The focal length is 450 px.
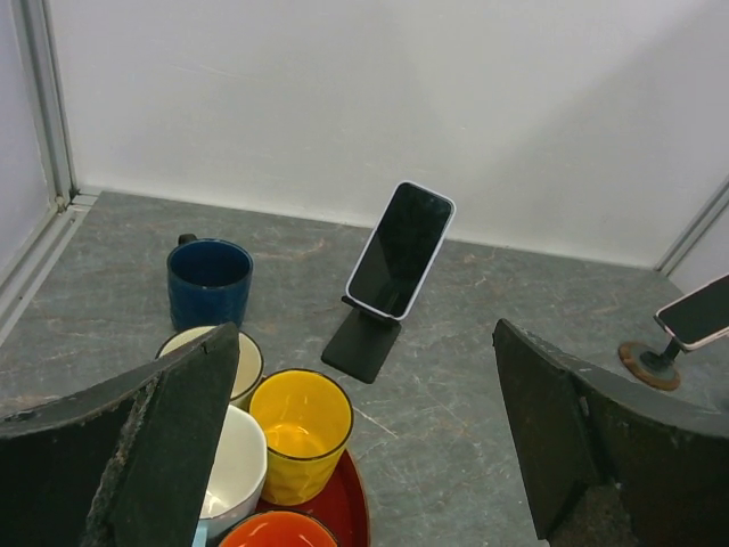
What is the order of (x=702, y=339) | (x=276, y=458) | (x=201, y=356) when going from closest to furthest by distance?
(x=201, y=356) → (x=276, y=458) → (x=702, y=339)

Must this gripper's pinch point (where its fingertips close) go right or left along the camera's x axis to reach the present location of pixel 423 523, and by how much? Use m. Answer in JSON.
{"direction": "right", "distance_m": 0.050}

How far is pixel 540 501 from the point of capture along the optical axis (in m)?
0.109

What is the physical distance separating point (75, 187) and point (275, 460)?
0.602 m

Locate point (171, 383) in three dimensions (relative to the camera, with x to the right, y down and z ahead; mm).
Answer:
(-45, 24, 100)

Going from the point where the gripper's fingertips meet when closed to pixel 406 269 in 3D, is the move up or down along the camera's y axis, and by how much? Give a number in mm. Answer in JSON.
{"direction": "up", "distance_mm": 25}

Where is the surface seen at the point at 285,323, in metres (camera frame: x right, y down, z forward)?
(-0.107, 0.060, 0.561)

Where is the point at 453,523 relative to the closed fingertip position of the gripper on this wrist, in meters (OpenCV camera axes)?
(0.080, 0.214, 0.266)

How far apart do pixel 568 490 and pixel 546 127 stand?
776 mm

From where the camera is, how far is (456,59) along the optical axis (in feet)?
2.200

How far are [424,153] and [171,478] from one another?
71.7cm

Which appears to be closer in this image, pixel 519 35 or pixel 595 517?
pixel 595 517

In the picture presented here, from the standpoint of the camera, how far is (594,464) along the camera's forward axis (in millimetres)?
83

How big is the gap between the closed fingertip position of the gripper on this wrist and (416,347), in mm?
449

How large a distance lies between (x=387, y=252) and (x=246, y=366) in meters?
0.196

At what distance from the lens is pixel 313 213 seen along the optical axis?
79.5 centimetres

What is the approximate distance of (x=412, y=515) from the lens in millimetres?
412

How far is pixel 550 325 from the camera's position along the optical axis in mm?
704

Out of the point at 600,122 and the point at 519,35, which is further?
the point at 600,122

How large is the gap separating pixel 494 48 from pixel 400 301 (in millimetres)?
438

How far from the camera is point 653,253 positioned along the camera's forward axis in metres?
0.984

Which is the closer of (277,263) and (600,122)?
(277,263)

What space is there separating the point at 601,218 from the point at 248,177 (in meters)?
0.692

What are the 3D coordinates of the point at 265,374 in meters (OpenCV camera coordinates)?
(-0.116, 0.109, 0.493)

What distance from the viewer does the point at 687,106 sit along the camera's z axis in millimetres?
775

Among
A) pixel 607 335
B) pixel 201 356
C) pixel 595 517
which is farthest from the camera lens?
pixel 607 335

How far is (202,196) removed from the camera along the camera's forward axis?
2.438ft
